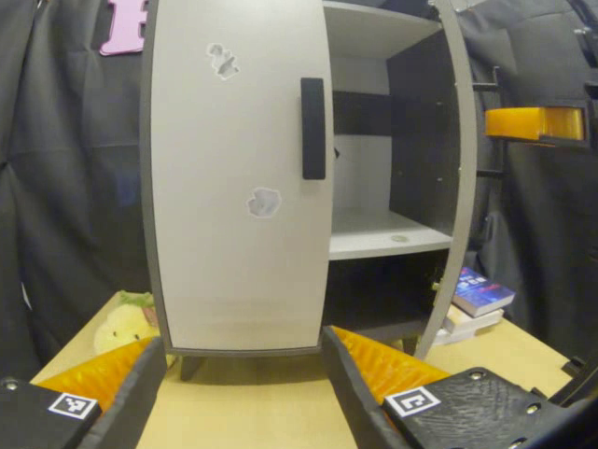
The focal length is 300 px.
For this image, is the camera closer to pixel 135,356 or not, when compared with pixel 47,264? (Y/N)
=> Y
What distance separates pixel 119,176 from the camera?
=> Approx. 0.788 m
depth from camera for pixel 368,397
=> Approx. 0.093 m
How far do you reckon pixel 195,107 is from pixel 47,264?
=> Approx. 0.872 m
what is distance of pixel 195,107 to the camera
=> Approx. 0.356 m
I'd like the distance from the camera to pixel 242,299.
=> Approx. 0.454 m
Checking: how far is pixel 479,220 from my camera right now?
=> Approx. 1.000 m
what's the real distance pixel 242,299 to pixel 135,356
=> Approx. 0.341 m
